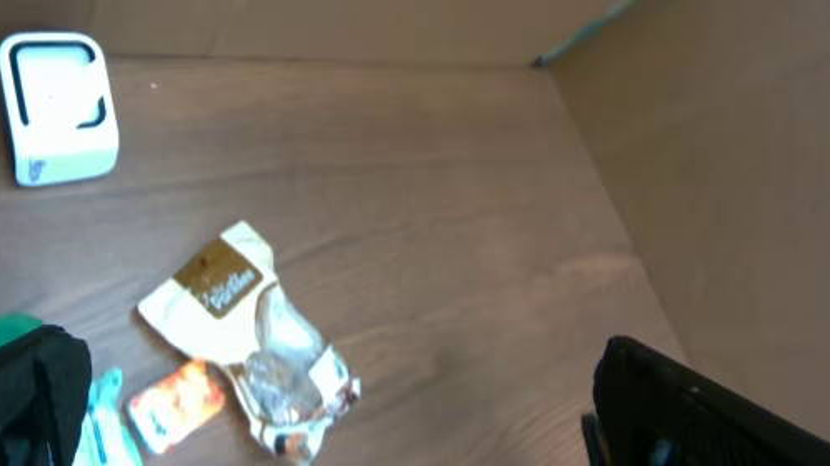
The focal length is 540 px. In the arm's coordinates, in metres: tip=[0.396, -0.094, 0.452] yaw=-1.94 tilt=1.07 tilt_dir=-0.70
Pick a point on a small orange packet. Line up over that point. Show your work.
Small orange packet: pixel (174, 406)
Spot straight below the gripper: (44, 443)
Gap right in the image ≈ 0.094 m
Gap up in the image ≈ 0.032 m
Image right, in the arm's axes = (cos(yaw), sin(yaw)) = (cos(-1.94), sin(-1.94)) = (-0.361, -0.933)
Image up, in the arm's axes = (-sin(yaw), cos(yaw)) = (0.933, -0.361)
Move = gap right * image right + gap up * image up = 0.094 * (-0.361, -0.933) + 0.032 * (0.933, -0.361) = (-0.004, -0.099) m
New position = tip + move = (0.396, -0.094) + (-0.004, -0.099) = (0.392, -0.193) m
Distance to move = sqrt((-0.004)^2 + (-0.099)^2) = 0.099 m
Lined up already (within 0.02 m)? 0.099 >= 0.02, so no
